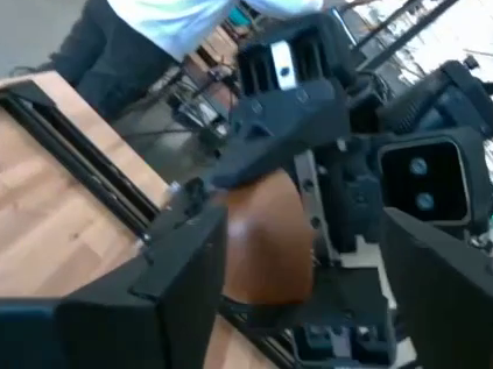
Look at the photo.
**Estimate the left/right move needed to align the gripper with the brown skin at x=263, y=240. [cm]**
left: 1.2

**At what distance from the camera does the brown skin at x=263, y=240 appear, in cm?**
13.4

